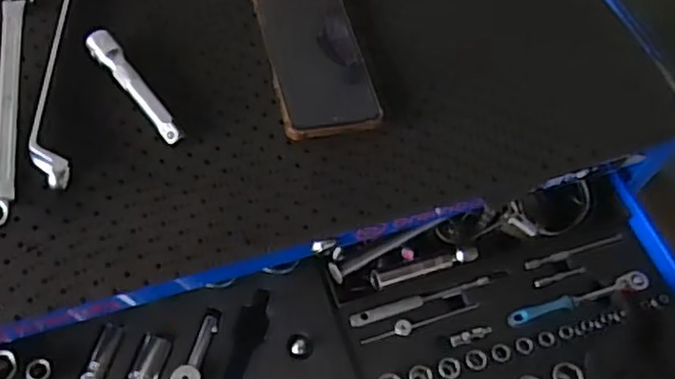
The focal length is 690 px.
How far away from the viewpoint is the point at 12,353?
0.509 meters

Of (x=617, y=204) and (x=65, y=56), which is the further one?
(x=617, y=204)

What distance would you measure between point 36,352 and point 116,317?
6.4 centimetres

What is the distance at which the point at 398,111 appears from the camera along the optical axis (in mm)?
578

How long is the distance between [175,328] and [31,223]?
137 millimetres

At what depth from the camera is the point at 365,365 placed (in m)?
0.545

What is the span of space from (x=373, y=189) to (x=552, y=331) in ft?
0.624

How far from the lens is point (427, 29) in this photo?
640 mm

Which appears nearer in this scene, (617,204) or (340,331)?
(340,331)

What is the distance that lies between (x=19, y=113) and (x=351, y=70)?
0.267 meters

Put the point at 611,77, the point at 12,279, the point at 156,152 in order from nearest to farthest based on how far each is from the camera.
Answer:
1. the point at 12,279
2. the point at 156,152
3. the point at 611,77

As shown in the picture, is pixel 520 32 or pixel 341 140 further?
pixel 520 32

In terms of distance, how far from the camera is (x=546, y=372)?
1.799 feet

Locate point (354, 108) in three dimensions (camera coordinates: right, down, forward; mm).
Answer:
(13, -65, 560)

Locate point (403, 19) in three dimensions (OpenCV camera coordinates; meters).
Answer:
(0.059, -0.156, 0.642)

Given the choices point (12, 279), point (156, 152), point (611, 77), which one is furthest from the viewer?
point (611, 77)

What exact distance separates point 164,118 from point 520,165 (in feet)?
0.932

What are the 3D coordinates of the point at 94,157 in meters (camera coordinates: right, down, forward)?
(-0.187, -0.025, 0.525)

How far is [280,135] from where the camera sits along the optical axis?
0.555 meters

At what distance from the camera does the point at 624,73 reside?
60.9 cm

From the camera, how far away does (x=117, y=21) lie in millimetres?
583

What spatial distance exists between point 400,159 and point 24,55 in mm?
322

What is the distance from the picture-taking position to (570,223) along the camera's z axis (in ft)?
2.062
